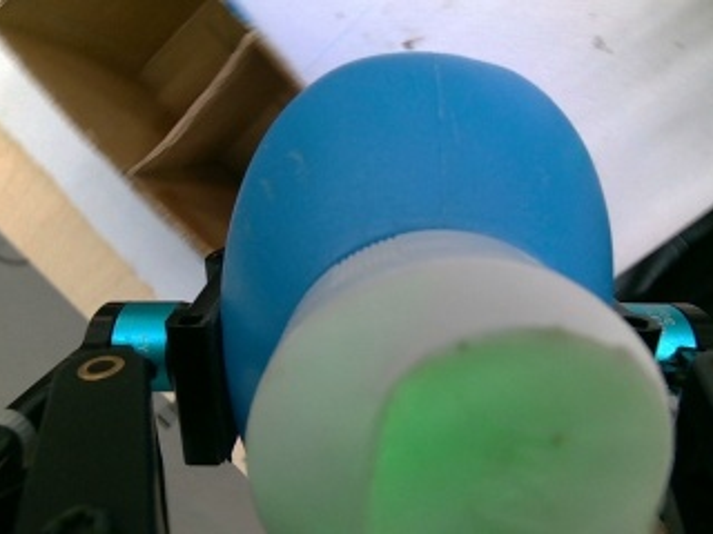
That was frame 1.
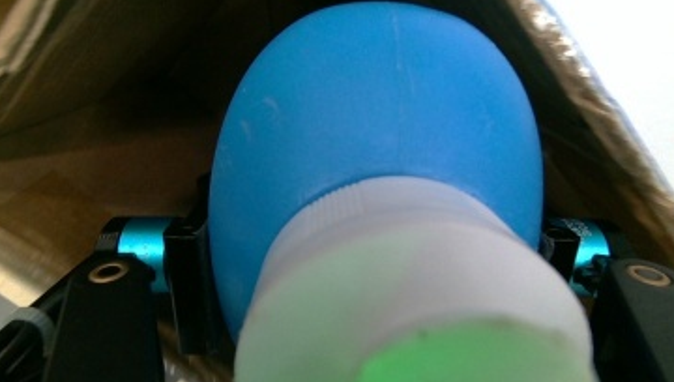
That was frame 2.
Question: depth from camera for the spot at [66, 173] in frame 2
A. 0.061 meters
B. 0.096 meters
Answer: B

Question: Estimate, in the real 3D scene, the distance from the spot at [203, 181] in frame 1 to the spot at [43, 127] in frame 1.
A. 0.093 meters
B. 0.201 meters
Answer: B

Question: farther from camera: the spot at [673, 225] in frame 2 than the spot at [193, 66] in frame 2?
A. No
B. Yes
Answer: A

